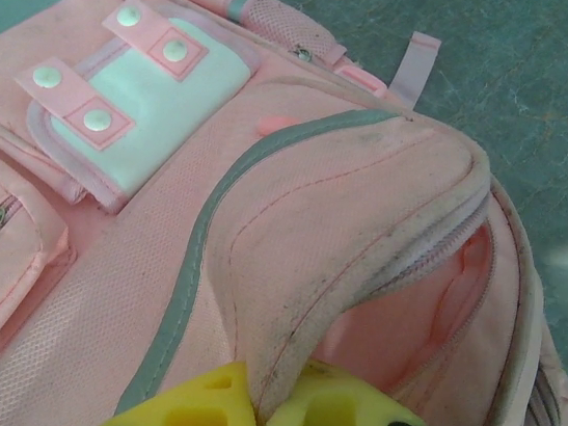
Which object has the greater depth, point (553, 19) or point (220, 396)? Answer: point (553, 19)
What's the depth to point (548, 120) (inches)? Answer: about 14.0 inches
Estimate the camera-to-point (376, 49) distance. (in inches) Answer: about 14.4 inches
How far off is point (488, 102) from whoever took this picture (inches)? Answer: about 14.0 inches
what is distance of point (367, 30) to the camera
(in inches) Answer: about 14.7 inches
